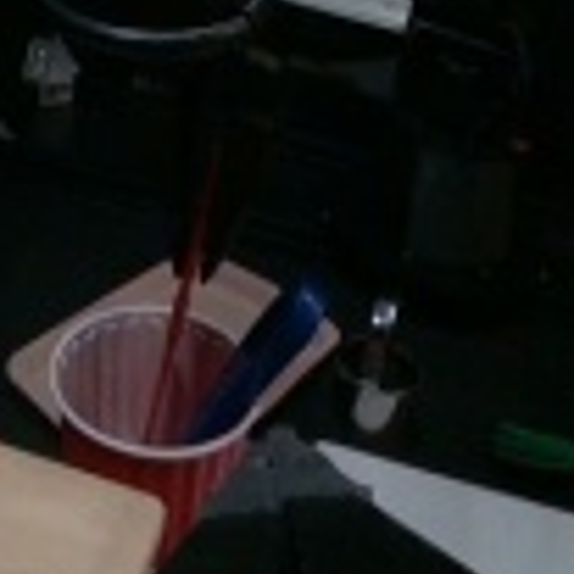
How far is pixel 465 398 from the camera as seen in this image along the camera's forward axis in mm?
665

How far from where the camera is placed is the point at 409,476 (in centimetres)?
57.6

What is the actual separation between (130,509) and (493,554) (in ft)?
0.967

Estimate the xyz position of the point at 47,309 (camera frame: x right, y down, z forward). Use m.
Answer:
(-0.182, 0.013, 0.645)

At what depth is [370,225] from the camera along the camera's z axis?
0.784m

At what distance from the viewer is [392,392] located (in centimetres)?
61.1

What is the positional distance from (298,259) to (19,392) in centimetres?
29.3

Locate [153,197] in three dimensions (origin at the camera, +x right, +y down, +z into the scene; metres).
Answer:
(-0.123, -0.061, 0.792)

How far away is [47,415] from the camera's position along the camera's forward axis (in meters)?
0.543

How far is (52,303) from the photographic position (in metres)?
0.650

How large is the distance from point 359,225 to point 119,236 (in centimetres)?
21.4

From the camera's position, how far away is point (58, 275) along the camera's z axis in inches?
26.76

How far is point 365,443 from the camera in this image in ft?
1.968

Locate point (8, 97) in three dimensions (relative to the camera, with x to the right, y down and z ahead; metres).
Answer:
(-0.295, -0.150, 0.907)

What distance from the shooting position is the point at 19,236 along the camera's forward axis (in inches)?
28.24
